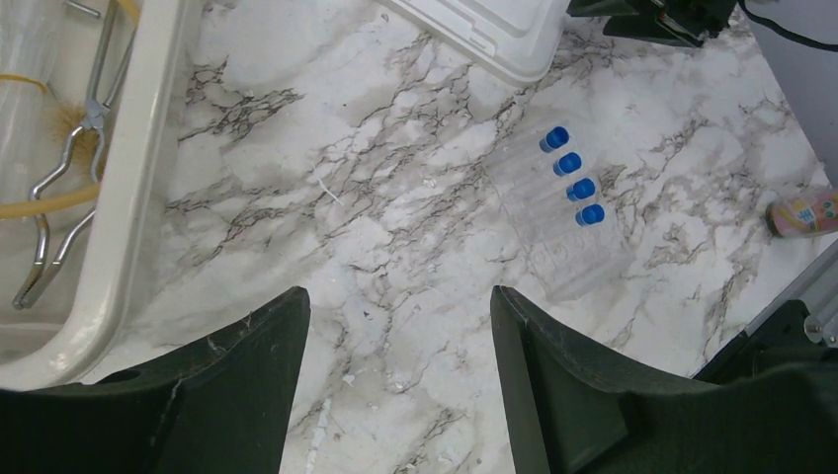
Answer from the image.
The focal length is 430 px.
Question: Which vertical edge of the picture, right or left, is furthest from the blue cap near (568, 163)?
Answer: Left.

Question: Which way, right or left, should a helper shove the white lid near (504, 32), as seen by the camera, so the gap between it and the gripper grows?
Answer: Right.

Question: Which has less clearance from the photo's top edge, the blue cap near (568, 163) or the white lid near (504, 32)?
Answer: The white lid.

